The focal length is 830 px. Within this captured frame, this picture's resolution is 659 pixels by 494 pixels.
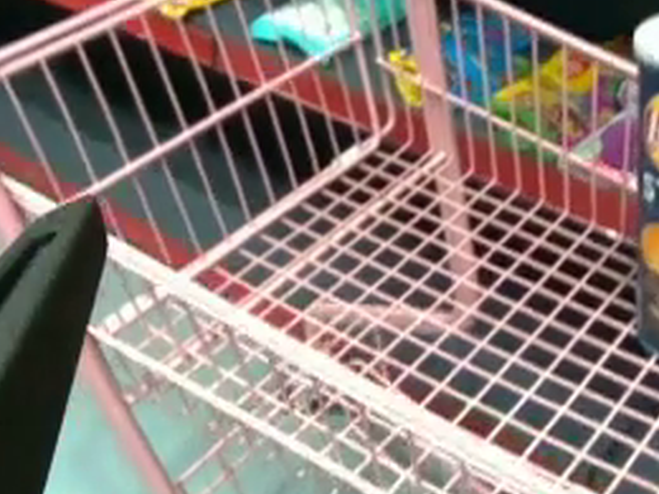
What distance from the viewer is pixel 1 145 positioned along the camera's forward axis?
165.3 cm

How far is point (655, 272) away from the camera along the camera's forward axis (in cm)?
47.5

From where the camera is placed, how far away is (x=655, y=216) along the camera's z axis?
1.509 ft

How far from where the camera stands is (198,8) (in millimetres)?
1099
